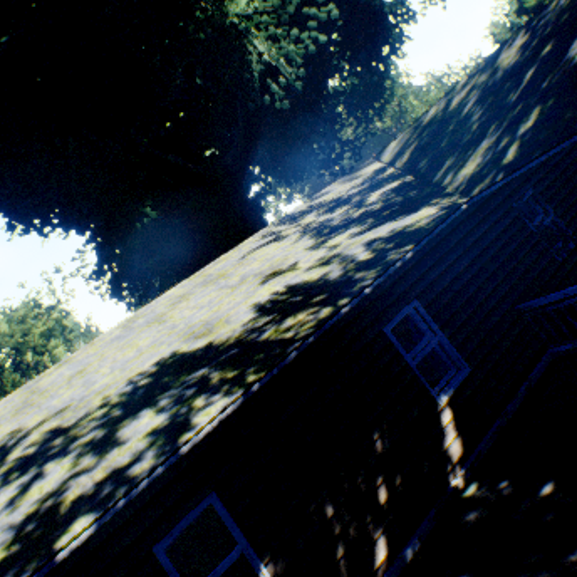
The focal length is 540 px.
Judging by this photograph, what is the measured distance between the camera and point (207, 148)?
24.9 m

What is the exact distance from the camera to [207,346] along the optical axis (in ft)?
29.1

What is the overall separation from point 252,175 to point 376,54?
10.2m

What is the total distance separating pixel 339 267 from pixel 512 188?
563 centimetres

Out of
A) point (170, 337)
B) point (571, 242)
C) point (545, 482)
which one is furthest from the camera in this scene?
point (571, 242)

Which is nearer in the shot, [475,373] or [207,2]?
[475,373]

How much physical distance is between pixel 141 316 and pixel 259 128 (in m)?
12.3

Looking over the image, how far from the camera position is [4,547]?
6.02 m

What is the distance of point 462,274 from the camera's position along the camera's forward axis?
1111cm

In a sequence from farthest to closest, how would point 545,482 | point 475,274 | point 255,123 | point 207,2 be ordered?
point 255,123 > point 207,2 > point 475,274 > point 545,482

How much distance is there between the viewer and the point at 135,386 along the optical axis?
28.4 feet

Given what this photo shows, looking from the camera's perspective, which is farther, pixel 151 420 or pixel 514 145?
pixel 514 145

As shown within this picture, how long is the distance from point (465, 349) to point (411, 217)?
8.59 ft

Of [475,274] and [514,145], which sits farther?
[475,274]

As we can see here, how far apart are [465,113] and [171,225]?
16277 mm

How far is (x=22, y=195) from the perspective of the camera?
18.3 metres

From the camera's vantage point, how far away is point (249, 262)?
41.7ft

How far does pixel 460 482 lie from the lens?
31.0 feet

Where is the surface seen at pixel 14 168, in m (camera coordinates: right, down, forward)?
(-9.42, -4.12, 17.17)

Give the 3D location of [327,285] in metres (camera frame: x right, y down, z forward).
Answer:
(0.61, -0.10, 8.97)

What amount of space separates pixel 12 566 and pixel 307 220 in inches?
398

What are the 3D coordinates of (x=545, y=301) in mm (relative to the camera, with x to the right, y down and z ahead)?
(4825, 142, 10872)

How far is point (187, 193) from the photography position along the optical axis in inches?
1026
